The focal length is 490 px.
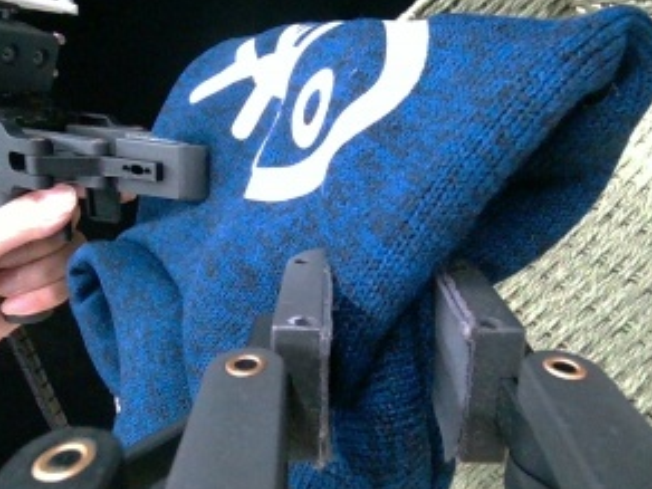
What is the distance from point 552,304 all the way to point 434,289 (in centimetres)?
20.8

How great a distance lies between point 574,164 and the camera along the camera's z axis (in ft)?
0.305

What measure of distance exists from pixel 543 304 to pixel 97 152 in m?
0.240

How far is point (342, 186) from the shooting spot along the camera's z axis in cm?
10.6

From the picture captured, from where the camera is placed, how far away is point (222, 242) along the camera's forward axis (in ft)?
0.485

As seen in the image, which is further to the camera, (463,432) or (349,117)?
(349,117)

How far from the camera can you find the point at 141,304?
0.179m

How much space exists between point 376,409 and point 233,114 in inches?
6.07

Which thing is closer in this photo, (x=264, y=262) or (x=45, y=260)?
(x=264, y=262)

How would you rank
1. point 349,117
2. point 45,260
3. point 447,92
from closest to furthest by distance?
point 447,92, point 349,117, point 45,260

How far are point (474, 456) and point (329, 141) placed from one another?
80 millimetres

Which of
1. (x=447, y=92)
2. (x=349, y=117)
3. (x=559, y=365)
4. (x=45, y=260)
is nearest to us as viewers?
(x=559, y=365)

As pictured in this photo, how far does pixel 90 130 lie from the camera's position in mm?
243

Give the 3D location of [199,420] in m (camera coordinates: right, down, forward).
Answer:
(-0.015, 0.021, 0.057)

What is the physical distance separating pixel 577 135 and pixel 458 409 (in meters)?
0.053

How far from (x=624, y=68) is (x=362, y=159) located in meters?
0.049

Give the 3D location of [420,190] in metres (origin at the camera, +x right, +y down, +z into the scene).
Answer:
(0.017, -0.009, 0.085)

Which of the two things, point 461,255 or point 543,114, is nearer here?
point 543,114

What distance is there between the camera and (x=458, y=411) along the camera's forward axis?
7.7 centimetres

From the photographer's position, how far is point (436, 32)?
4.16 inches

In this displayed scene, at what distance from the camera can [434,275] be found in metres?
0.091

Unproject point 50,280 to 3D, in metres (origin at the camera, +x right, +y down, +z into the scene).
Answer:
(-0.136, 0.018, 0.239)

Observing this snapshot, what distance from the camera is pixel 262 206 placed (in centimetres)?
14.4
